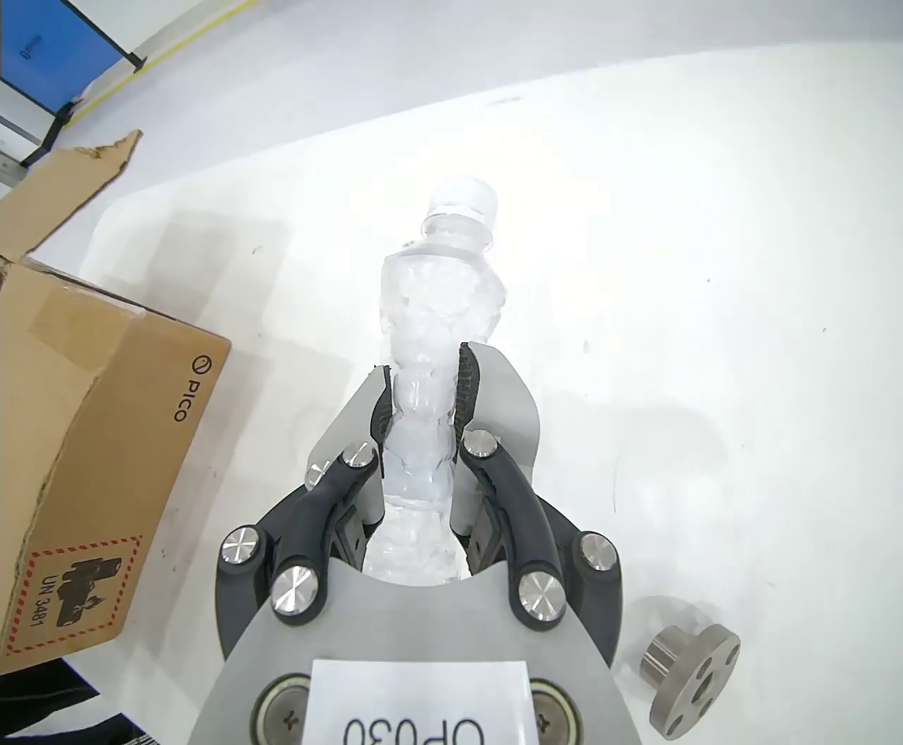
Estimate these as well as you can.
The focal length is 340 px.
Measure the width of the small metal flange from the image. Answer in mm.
approx. 37mm

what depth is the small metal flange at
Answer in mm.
approx. 128mm

